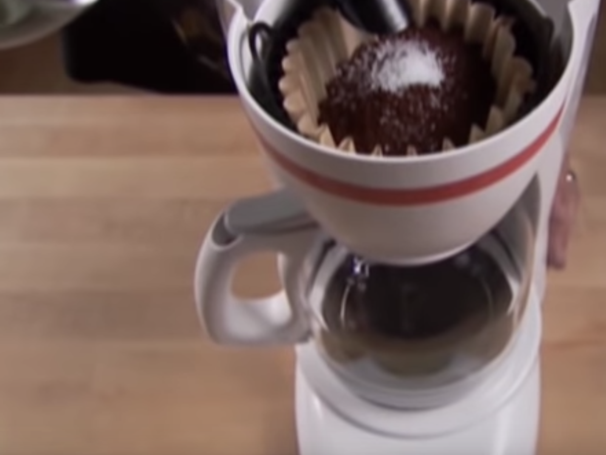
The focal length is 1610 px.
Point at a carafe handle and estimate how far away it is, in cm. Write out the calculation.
Position in the image: (240, 244)
Edge pixels: (242, 344), (266, 194)
Apparent size = √((266 - 242)² + (344 - 194)²) = 152 px
Physical size ≈ 8.3 cm
Depth = focal length · physical size / apparent size = 1610 · 8.3 / 152 = 87.9 cm
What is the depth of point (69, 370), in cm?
103.0
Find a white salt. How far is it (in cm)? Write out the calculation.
Position in the image: (406, 66)
Edge pixels: (372, 69), (441, 65)
Apparent size = √((441 - 372)² + (69 - 65)²) = 69 px
Physical size ≈ 3.4 cm
Depth = focal length · physical size / apparent size = 1610 · 3.4 / 69 = 79.3 cm
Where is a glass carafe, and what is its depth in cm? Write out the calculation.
Position in the image: (367, 296)
Edge pixels: (196, 275), (519, 317)
Apparent size = √((519 - 196)² + (317 - 275)²) = 326 px
Physical size ≈ 19.5 cm
Depth = focal length · physical size / apparent size = 1610 · 19.5 / 326 = 96.3 cm
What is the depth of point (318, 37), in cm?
80.9
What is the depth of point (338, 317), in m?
0.969
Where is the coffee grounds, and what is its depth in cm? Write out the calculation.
Position in the image: (410, 92)
Edge pixels: (321, 112), (491, 76)
Apparent size = √((491 - 321)² + (112 - 76)²) = 174 px
Physical size ≈ 8.5 cm
Depth = focal length · physical size / apparent size = 1610 · 8.5 / 174 = 78.6 cm
